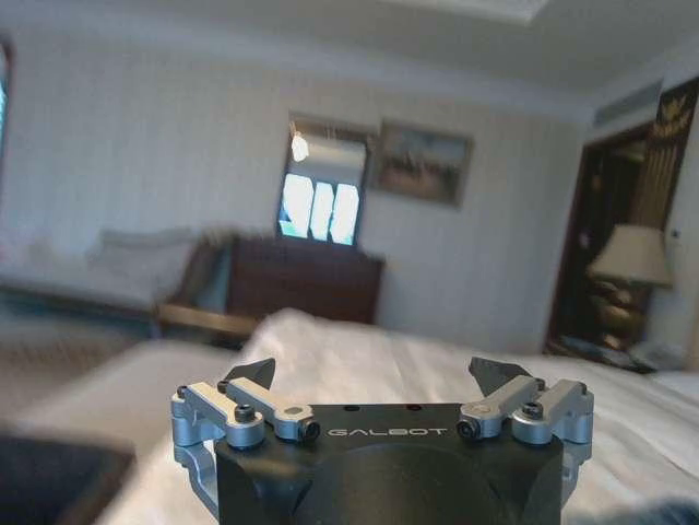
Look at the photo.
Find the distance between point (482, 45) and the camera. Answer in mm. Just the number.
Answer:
3060
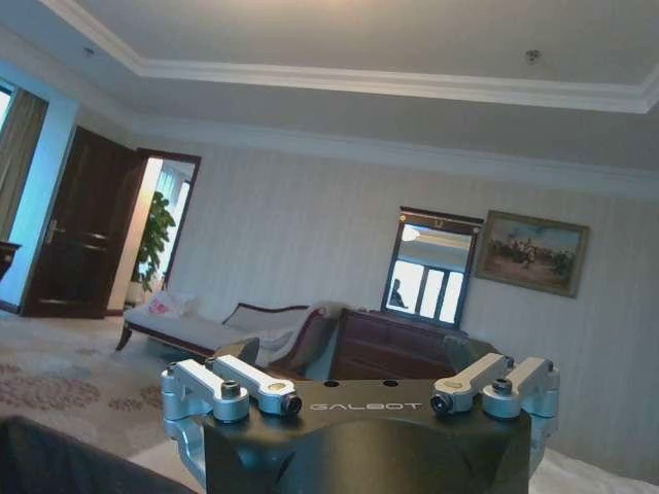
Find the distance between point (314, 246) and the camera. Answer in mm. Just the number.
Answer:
3966
